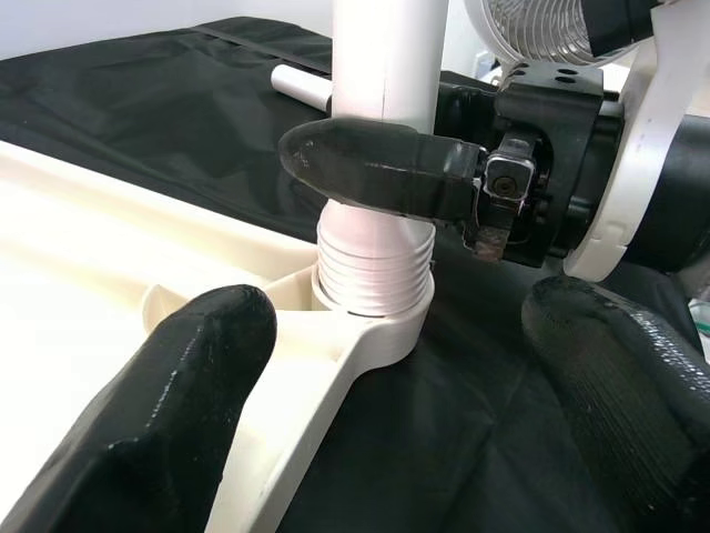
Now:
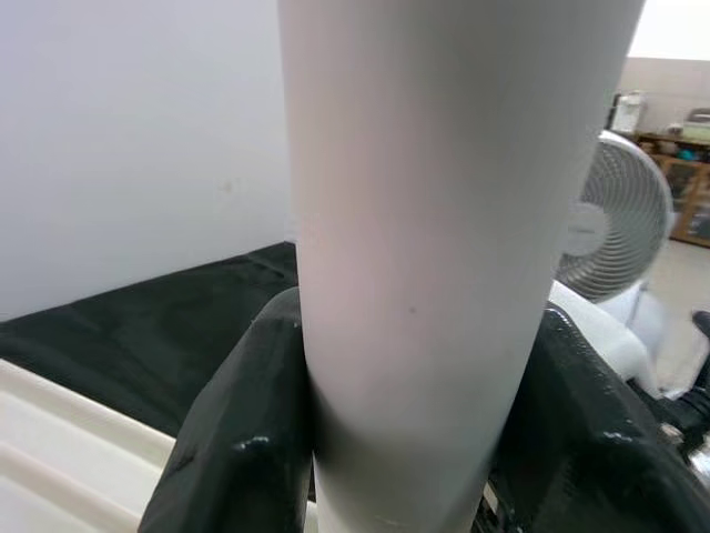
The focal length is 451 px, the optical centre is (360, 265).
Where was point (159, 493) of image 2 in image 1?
on the gripper
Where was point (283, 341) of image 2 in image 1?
on the gripper
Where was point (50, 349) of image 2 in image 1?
out of view
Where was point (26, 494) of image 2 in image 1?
out of view
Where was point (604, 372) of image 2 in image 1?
on the gripper
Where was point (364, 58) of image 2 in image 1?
out of view
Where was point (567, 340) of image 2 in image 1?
on the gripper
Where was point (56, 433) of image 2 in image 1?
out of view
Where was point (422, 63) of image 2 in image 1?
out of view
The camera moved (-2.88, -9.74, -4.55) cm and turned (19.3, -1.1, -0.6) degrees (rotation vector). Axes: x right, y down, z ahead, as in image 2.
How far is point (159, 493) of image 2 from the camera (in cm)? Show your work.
Same point in image 1: it moves with the camera, so can't triangulate
Depth: about 5.7 cm
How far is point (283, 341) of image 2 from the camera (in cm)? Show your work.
Same point in image 1: it moves with the camera, so can't triangulate
Depth: about 6.6 cm
